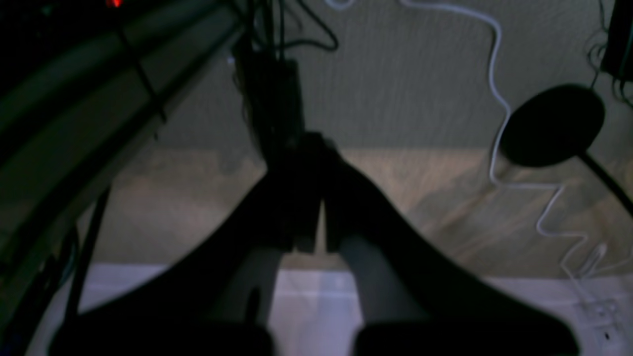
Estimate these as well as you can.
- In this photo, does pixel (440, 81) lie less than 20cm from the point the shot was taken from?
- no
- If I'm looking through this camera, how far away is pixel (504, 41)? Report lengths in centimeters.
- 28.0cm
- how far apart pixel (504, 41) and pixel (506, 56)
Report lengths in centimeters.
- 1.7cm
